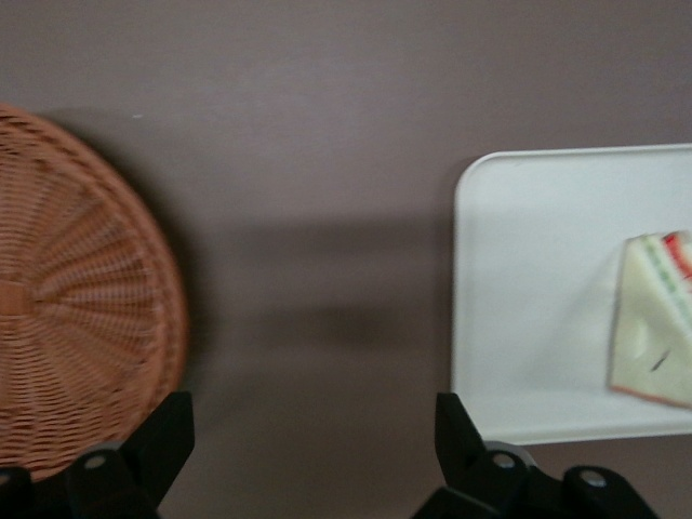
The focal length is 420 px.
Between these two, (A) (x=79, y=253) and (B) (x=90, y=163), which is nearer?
(B) (x=90, y=163)

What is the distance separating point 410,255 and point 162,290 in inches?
7.52

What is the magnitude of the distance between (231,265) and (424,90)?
205 millimetres

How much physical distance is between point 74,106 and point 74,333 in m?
0.176

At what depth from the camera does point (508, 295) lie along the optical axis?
1.183ft

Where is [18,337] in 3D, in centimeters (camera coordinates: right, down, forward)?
(-26.6, 5.9, 33.5)

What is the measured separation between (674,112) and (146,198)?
16.60 inches

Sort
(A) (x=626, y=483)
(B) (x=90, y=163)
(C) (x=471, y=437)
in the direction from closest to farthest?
(A) (x=626, y=483)
(C) (x=471, y=437)
(B) (x=90, y=163)

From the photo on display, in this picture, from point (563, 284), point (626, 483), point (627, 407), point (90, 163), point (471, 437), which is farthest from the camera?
point (627, 407)

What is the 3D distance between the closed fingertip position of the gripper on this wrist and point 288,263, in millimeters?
194

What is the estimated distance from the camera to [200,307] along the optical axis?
350 millimetres

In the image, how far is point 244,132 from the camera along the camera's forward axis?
319mm

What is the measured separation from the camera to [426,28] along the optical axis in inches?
12.12

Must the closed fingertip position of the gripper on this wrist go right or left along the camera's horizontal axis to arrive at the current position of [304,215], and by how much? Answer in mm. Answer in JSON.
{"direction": "left", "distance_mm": 24}

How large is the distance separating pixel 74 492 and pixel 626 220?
40.0 centimetres

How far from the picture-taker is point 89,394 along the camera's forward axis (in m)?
0.352

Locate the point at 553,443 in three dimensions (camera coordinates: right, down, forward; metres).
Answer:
(0.196, 0.172, 0.400)

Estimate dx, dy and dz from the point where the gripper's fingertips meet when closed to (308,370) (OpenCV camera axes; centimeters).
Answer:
(-2.3, 4.0, 20.7)

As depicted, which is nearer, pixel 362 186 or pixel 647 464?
pixel 362 186

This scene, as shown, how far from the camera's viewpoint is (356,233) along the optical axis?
0.343 metres

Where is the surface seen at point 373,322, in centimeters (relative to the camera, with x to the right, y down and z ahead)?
(2.1, 5.0, 36.2)

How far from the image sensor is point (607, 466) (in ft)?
1.338

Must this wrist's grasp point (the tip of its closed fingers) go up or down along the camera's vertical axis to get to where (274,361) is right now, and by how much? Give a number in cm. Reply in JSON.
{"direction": "down", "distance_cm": 3.2}

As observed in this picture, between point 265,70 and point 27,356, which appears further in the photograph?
point 27,356

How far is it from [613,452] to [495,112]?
342 millimetres

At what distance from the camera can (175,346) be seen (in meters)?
0.299

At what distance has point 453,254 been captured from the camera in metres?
0.350
